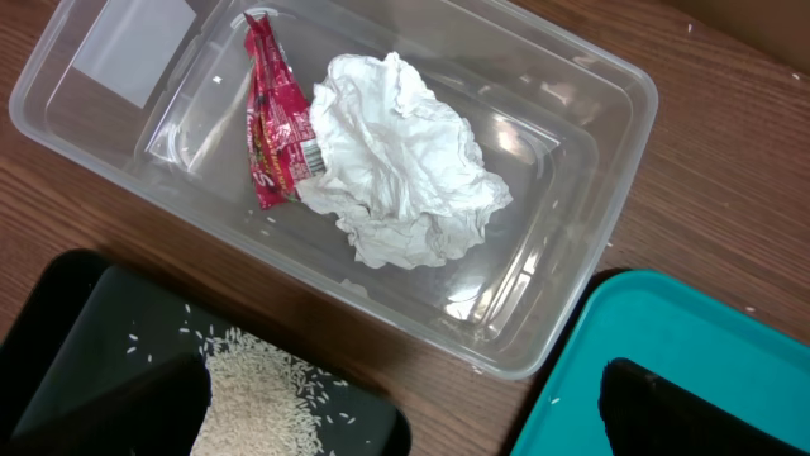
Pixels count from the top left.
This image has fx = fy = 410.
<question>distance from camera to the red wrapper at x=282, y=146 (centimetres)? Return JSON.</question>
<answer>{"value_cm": 29.7}</answer>
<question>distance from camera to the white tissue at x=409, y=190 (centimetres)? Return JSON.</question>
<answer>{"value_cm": 28.7}</answer>
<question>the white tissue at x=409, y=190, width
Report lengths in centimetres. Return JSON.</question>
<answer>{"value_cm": 11.4}</answer>
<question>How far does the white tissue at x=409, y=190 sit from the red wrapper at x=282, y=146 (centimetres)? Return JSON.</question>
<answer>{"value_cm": 9.8}</answer>
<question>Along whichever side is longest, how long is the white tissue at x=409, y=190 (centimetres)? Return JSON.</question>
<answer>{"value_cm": 16.3}</answer>
